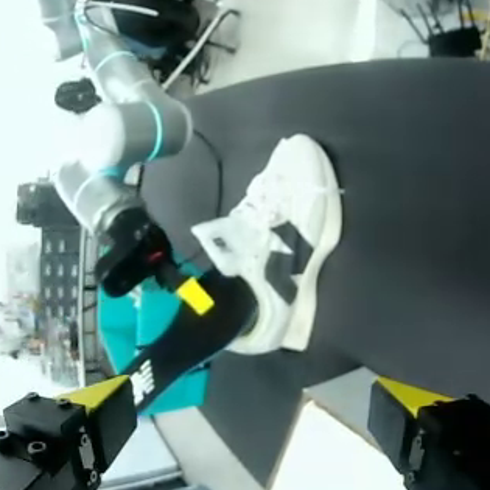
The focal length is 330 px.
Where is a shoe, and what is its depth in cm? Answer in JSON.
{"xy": [276, 241], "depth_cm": 37.9}
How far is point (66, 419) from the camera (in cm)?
6.4
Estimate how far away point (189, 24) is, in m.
1.838
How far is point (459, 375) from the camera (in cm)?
26.3
